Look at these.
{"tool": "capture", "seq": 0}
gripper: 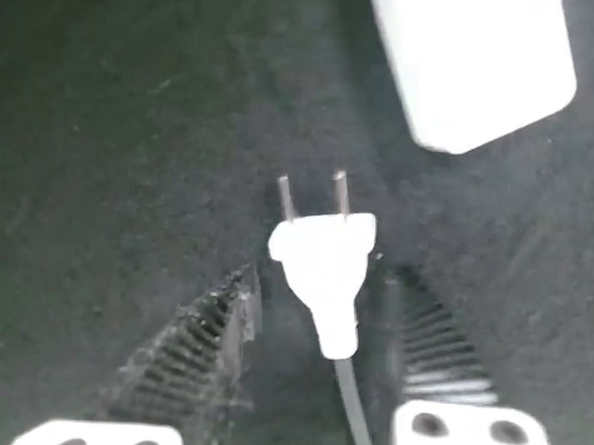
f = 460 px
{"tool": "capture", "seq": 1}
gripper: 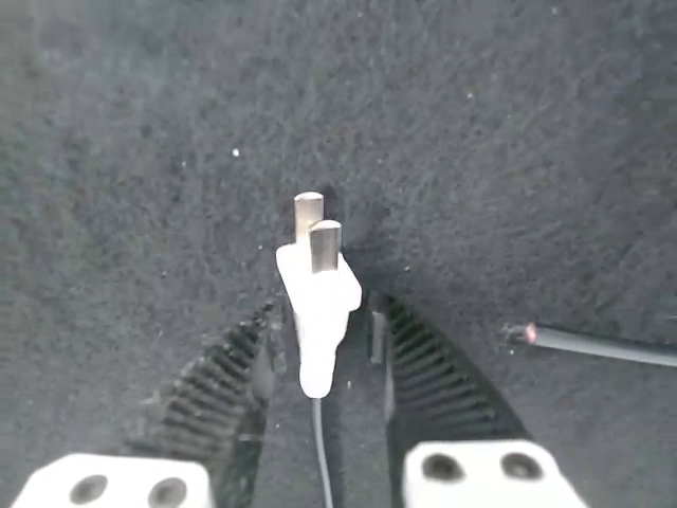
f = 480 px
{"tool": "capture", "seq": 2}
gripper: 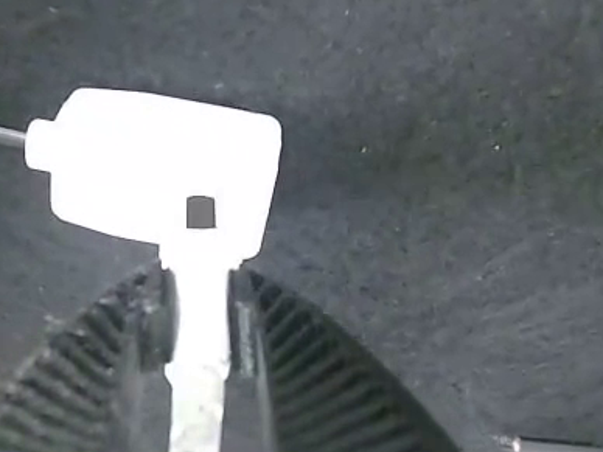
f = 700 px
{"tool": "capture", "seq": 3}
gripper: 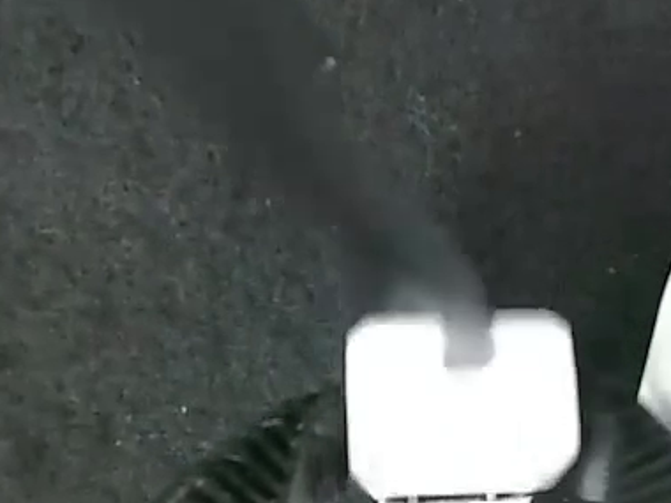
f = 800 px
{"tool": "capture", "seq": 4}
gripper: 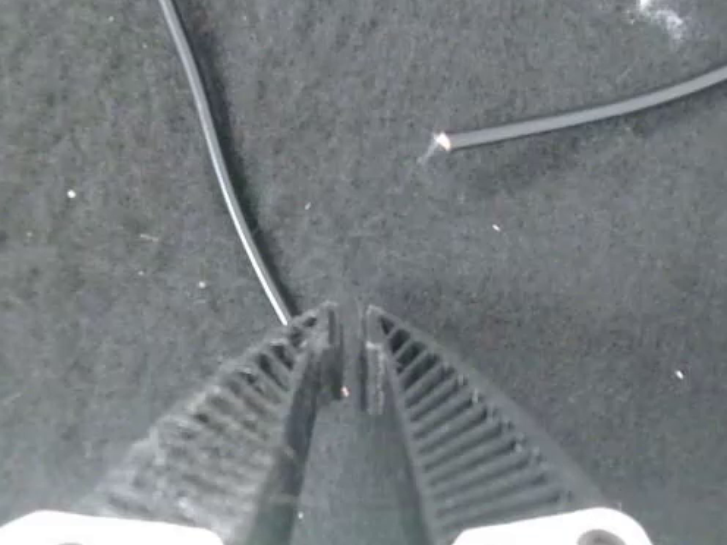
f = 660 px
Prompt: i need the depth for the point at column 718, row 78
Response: 5.1 inches

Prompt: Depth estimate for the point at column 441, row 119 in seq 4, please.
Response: 5.3 inches

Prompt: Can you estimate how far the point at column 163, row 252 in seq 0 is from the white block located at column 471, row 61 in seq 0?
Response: 3.2 inches

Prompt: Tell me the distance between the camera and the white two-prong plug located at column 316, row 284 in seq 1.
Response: 4.2 inches

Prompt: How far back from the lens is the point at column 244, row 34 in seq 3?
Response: 4.8 inches

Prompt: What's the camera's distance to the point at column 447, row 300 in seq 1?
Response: 4.7 inches

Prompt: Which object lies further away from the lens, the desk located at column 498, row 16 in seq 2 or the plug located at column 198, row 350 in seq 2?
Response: the desk

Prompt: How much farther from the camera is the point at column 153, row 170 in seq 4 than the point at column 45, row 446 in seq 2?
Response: 2.1 inches

